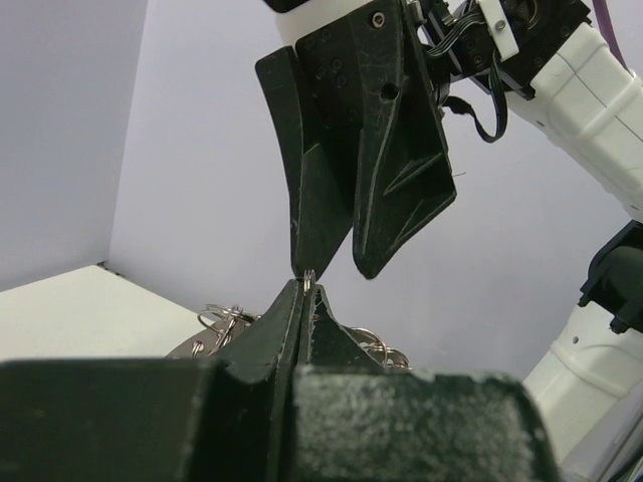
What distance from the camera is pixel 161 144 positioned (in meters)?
0.78

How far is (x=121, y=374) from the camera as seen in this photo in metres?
0.03

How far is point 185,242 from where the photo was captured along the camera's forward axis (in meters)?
0.81

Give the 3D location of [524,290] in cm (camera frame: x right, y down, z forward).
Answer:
(33.3, 7.3, 63.5)

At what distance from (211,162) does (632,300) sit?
668 millimetres

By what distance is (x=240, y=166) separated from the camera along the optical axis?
2.426ft

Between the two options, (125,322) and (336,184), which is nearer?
(336,184)

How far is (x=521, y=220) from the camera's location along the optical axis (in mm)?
616

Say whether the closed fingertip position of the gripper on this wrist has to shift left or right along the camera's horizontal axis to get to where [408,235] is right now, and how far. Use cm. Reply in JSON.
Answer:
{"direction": "right", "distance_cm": 4.5}

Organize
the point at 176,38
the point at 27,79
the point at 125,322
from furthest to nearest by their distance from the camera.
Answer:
the point at 176,38, the point at 125,322, the point at 27,79

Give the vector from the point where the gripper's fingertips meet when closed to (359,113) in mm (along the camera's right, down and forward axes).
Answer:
(25, -85, 54)

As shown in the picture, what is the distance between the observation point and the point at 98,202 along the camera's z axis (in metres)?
0.79

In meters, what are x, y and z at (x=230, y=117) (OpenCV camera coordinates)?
(-0.163, -0.235, 0.725)

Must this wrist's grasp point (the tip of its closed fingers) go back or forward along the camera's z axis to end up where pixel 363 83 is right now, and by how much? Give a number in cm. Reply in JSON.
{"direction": "forward", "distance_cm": 2.5}

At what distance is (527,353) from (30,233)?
874 millimetres

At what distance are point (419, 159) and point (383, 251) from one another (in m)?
0.06

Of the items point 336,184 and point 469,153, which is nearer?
point 336,184

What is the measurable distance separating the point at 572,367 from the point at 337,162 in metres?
0.29

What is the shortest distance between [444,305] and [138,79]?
2.350 ft

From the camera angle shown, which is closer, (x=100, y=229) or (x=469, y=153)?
(x=469, y=153)

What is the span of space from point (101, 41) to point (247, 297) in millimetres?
522

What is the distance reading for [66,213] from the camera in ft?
2.40

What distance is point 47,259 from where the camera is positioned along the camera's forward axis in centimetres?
73.0

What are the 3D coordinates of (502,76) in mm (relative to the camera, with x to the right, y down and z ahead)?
(121, -111, 257)

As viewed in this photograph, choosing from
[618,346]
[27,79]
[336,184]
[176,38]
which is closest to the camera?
[336,184]

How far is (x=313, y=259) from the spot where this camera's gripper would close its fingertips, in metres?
0.03

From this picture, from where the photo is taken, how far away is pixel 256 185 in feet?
2.42
